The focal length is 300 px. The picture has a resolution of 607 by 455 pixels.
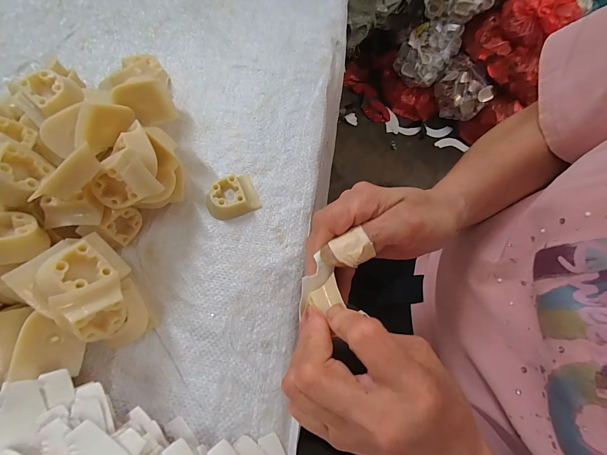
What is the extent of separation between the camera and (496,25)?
3.107 ft

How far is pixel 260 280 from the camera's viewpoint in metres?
0.262

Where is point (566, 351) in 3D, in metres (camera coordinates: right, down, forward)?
(0.154, 0.072, 0.175)

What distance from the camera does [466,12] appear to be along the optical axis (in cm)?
97.1

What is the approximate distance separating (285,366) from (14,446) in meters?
0.169

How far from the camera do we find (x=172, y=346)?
243 mm

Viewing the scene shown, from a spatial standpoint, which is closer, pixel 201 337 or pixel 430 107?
pixel 201 337

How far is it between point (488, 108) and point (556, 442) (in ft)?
3.818

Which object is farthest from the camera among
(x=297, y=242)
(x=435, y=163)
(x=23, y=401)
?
(x=435, y=163)

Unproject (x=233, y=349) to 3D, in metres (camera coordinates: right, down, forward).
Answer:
(-0.057, 0.099, 0.242)

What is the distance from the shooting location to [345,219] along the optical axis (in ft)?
0.617

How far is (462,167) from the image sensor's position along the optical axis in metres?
0.246

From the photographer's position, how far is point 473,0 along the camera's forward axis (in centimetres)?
94.1

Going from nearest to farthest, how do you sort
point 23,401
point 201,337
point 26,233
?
point 23,401 < point 26,233 < point 201,337

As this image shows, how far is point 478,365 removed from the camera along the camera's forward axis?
227mm

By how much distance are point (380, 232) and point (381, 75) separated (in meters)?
1.237

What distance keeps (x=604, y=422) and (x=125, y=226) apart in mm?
341

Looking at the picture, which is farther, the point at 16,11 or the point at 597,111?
the point at 16,11

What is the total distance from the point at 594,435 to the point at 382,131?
1141mm

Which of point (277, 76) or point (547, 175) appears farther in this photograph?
point (277, 76)

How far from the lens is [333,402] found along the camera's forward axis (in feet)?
0.462

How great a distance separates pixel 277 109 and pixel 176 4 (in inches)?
7.93

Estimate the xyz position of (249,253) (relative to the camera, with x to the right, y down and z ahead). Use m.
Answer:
(-0.049, 0.024, 0.270)
